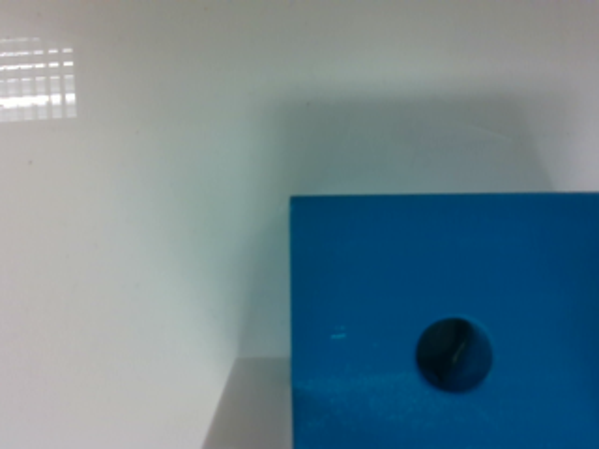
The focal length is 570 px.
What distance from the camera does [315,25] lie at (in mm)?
333

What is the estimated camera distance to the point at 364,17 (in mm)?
333

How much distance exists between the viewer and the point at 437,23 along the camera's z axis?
0.334 meters
